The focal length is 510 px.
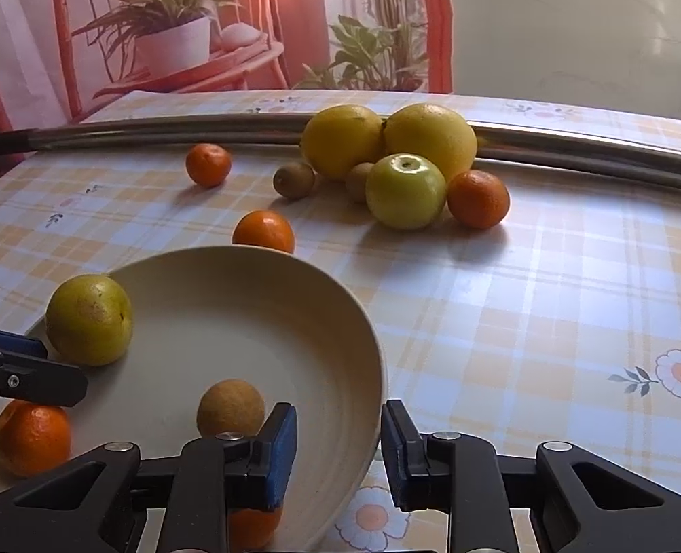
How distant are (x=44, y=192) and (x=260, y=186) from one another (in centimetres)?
24.9

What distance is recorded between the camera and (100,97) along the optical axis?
0.756 metres

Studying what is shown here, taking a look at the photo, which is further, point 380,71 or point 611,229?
point 380,71

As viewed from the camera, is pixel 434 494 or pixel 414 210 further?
pixel 414 210

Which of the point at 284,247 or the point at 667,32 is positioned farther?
the point at 667,32

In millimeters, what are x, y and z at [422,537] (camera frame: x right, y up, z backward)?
(29, -93, -162)

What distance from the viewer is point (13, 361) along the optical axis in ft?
0.554

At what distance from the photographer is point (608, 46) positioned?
1142 millimetres

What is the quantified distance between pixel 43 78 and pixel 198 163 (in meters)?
0.532

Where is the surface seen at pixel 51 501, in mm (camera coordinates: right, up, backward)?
(-49, -38, -69)

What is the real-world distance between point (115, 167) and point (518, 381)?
42.0 centimetres

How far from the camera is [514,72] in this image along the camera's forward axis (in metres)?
1.291

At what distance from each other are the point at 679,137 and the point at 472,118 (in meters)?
0.201

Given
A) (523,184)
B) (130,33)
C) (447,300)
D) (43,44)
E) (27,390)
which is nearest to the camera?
(27,390)

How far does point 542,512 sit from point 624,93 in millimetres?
1473

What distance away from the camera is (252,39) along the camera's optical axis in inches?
34.55

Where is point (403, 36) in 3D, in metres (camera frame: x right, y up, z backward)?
(0.147, 0.561, -1.088)

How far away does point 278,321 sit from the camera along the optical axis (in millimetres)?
250

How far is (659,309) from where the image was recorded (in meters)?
0.226

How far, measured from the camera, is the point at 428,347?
23.4 centimetres

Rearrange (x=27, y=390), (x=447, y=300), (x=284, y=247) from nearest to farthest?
(x=27, y=390) → (x=447, y=300) → (x=284, y=247)

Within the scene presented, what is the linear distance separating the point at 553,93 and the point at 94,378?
1404mm

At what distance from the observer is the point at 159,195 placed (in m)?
0.394
